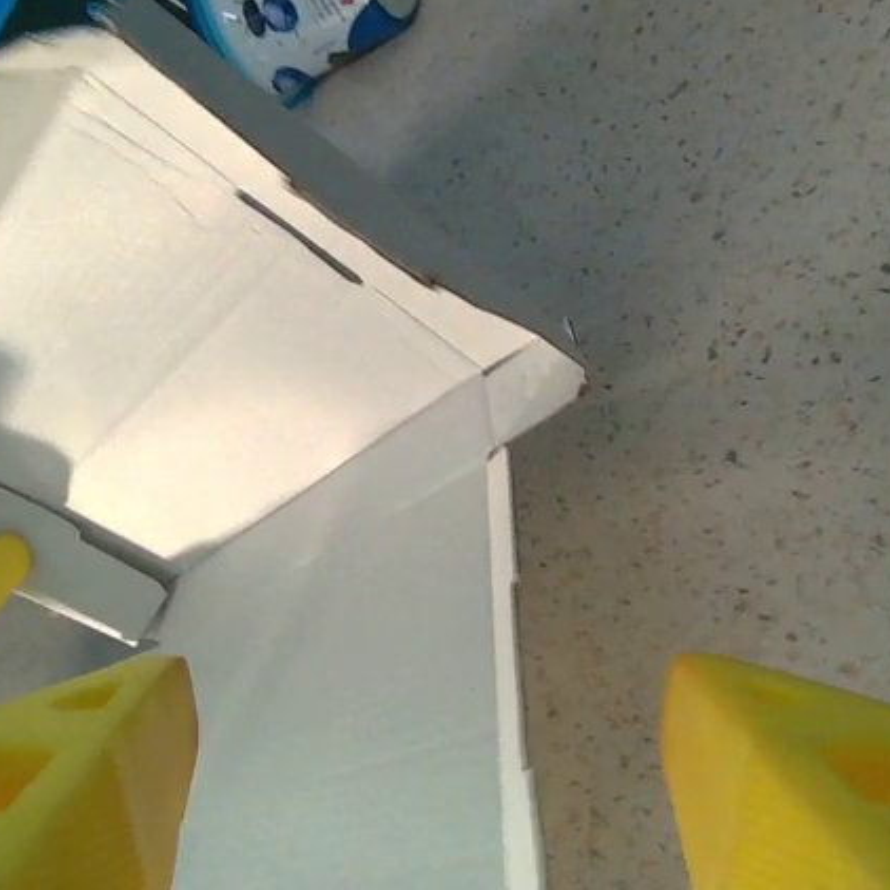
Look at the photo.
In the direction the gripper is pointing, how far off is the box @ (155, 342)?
Something like 164 millimetres.
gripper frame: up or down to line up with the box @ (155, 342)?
The gripper should go down.
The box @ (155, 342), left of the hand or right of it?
Looks like left.
